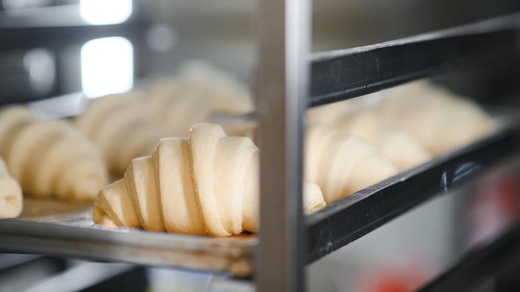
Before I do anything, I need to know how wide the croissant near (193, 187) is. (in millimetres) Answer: Roughly 67 millimetres.
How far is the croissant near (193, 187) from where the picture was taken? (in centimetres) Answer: Roughly 60.0 centimetres.
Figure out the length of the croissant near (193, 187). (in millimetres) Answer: Roughly 140 millimetres.
